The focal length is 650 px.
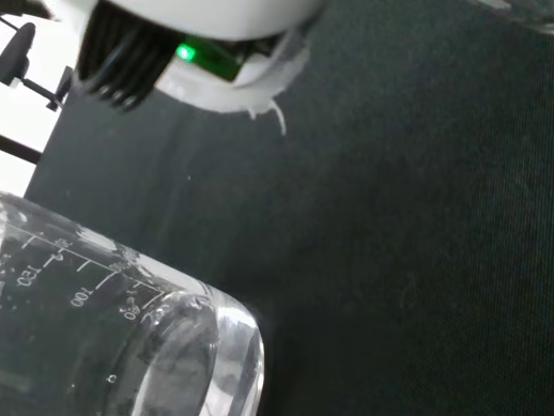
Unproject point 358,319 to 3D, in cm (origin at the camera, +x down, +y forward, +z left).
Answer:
(2.8, 16.3, -2.0)

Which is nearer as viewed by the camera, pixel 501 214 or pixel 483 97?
pixel 501 214

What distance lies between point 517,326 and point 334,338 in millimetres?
50

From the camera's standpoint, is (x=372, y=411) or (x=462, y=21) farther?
(x=462, y=21)

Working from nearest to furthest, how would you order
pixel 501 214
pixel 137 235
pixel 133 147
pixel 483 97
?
pixel 501 214, pixel 483 97, pixel 137 235, pixel 133 147

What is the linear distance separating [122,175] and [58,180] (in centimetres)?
11.5

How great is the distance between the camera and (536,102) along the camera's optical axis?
0.500 ft

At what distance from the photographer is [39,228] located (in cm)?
15.5

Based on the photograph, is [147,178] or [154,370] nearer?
[154,370]

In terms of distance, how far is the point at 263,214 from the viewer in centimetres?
22.0

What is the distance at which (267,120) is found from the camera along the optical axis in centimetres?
24.9

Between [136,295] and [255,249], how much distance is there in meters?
0.052

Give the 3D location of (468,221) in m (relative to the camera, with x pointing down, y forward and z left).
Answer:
(0.003, 0.151, -0.044)

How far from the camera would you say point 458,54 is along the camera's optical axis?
0.596 ft

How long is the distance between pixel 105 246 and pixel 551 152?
108 mm

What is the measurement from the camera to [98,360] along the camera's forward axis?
16.4 centimetres

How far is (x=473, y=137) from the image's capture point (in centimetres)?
16.2

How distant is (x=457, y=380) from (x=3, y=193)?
0.368 feet

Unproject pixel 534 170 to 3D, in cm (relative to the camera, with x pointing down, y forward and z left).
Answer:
(-0.8, 14.4, -5.6)

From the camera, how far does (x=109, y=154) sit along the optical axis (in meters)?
0.384

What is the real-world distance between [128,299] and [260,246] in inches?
2.13

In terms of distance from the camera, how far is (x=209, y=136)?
0.934ft

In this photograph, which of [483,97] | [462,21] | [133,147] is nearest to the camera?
[483,97]
